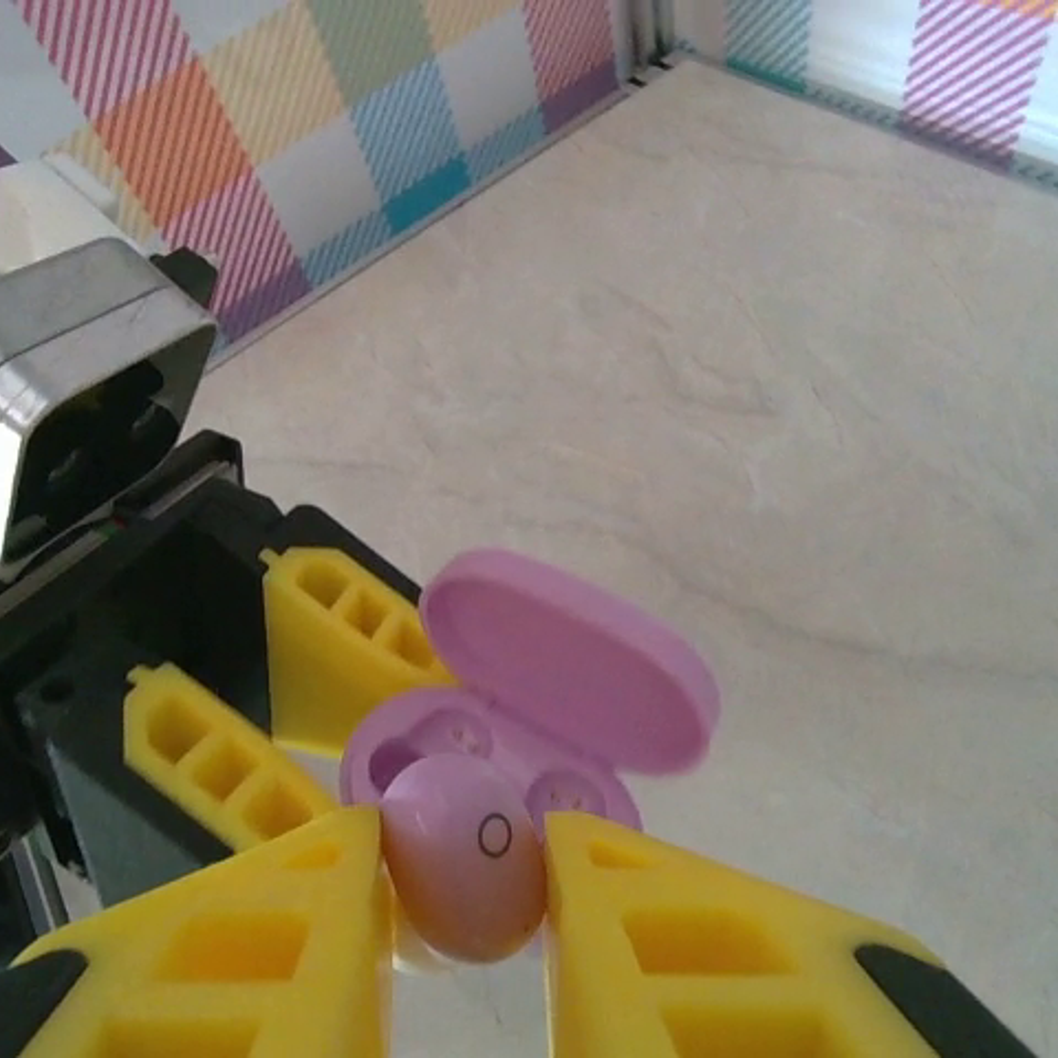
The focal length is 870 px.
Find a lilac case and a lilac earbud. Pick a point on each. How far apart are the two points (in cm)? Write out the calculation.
Lilac case: at (583, 688), depth: about 16.0 cm
Lilac earbud: at (466, 860), depth: about 8.2 cm
Difference across the image: about 2.3 cm
Depth difference = 16.0 - 8.2 = 7.8 cm
Total distance = sqrt(difference across the image^2 + depth difference^2) = sqrt(2.3^2 + 7.8^2) = 8.1 cm
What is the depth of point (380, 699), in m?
0.185
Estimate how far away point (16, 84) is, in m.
0.540
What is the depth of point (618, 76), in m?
0.799
